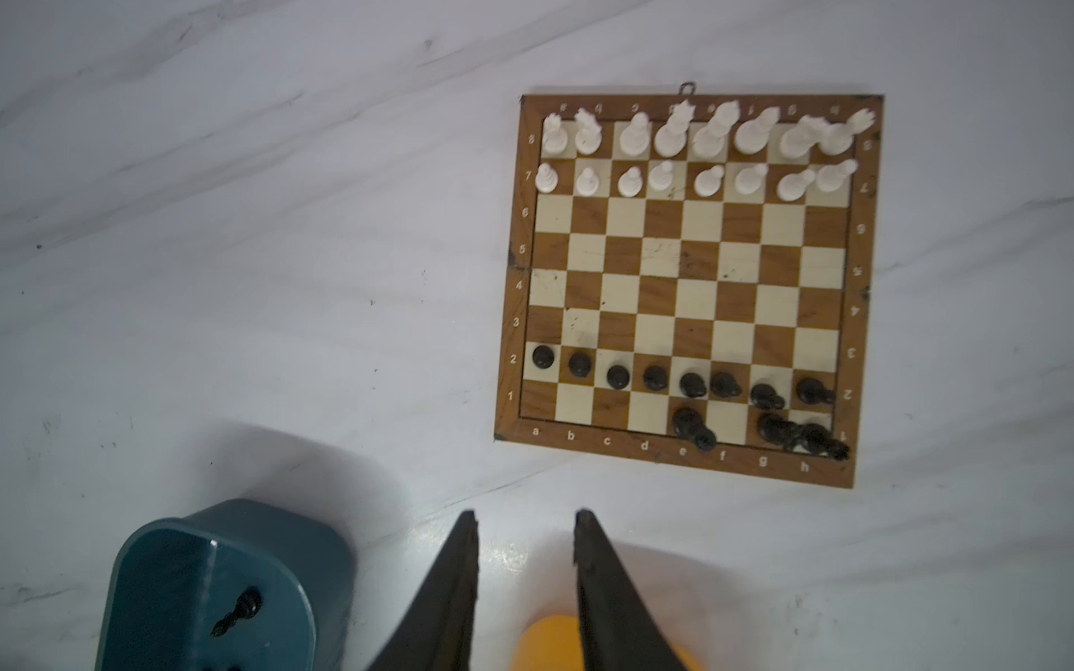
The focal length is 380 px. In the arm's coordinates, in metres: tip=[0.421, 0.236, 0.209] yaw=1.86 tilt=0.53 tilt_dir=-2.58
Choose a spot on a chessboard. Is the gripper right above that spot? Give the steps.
Chessboard: pixel (691, 250)
Where the gripper would land: (559, 404)
Offset right in the image ≈ 0.093 m
Offset up in the image ≈ 0.101 m
Image right, in the arm's axes = (cos(yaw), sin(yaw)) = (cos(1.86), sin(1.86)) = (-0.285, 0.958)
Image up, in the arm's axes = (-sin(yaw), cos(yaw)) = (-0.958, -0.285)
Move = offset right × image right + offset up × image up = 0.093 × (-0.285, 0.958) + 0.101 × (-0.958, -0.285) = (-0.123, 0.060) m
Goal = tip + move = (0.421, 0.236) + (-0.123, 0.060) = (0.298, 0.296) m
Length of the move = √((-0.123)² + 0.060²) = 0.137 m
Lined up (within 0.02 m)? 0.137 ≥ 0.02, so no
